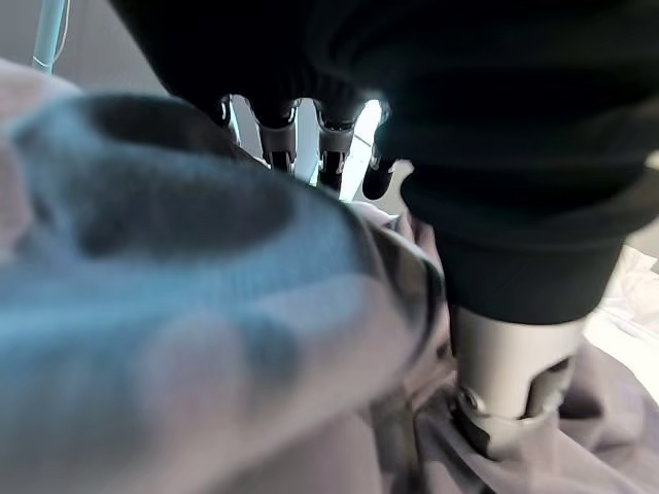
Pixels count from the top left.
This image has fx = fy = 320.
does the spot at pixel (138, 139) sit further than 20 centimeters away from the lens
No.
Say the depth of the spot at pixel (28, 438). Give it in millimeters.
About 57 millimeters.
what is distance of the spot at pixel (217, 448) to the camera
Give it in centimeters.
About 6.8 centimeters.
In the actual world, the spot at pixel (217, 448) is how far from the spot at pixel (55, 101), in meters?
About 0.108 meters.
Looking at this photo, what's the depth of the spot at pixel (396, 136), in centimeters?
About 6.4 centimeters.
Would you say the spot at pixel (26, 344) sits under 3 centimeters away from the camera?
No.
